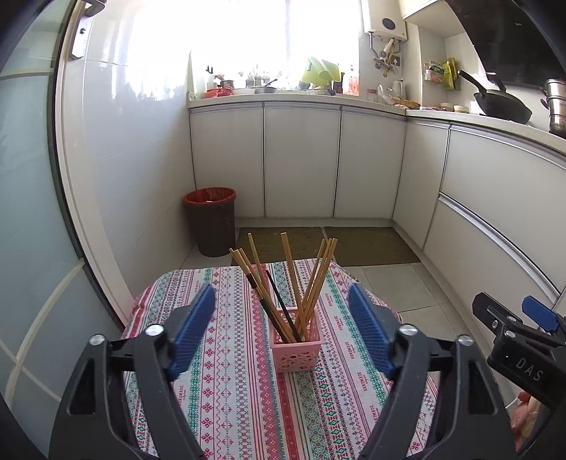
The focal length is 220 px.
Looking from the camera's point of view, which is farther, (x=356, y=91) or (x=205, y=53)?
(x=356, y=91)

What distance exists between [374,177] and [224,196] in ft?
2.81

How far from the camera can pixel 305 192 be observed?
4.004 feet

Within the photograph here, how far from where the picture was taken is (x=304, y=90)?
55.72 inches

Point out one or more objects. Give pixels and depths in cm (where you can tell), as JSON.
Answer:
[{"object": "black pan", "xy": [502, 104]}, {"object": "dark bin", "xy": [214, 220], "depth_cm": 98.6}, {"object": "pink basket", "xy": [296, 348], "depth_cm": 27.8}, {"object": "small table", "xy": [226, 406], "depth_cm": 26.0}]

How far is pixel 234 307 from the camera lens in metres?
0.46

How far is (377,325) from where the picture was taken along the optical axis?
81 mm

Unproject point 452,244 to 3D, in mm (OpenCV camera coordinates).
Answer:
(723, 55, 729)

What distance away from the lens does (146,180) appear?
2.222ft

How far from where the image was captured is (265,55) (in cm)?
130.3

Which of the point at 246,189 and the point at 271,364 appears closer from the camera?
the point at 271,364

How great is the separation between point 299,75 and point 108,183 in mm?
1487

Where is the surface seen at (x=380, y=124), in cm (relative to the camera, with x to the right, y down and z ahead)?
(53.8, -59.3, 102.1)

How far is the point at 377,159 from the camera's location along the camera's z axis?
1.12 metres

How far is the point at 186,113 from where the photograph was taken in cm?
93.9

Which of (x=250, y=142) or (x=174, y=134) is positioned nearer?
(x=174, y=134)

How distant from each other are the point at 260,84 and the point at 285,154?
802 mm

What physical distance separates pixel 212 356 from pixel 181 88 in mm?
1121
